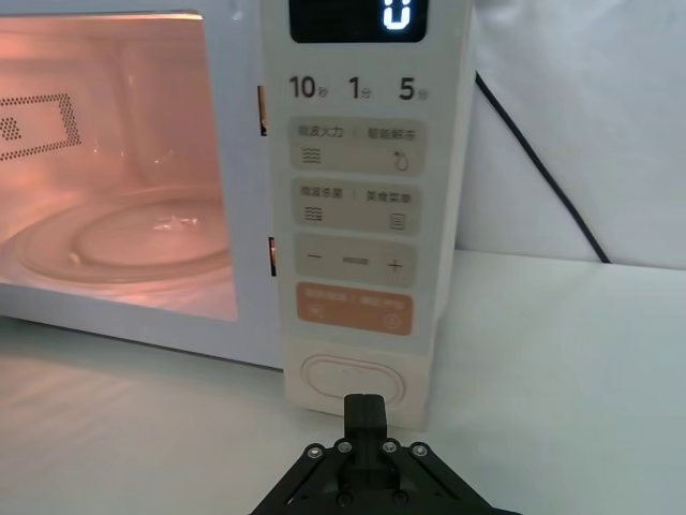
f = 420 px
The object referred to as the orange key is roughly 59 mm long.
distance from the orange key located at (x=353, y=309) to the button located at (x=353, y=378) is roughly 45 mm
